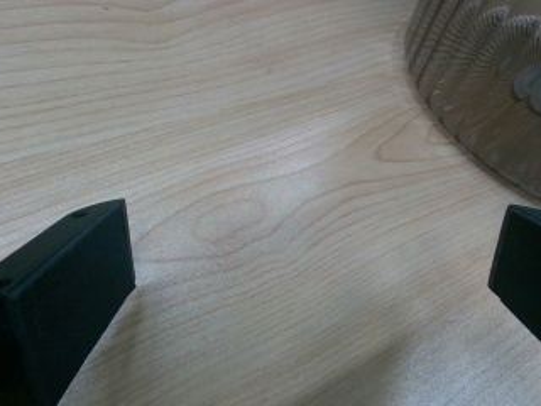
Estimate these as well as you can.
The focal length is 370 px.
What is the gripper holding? The gripper isn't holding anything.
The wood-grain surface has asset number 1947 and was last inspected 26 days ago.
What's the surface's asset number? The surface's asset number is 1947.
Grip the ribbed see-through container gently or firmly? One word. Gently
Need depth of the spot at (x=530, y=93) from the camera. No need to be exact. Approximately 12 centimetres.
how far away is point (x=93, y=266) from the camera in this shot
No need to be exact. Approximately 7 centimetres.
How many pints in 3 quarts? 6 pints
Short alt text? Open black jaws above a wood-grain surface
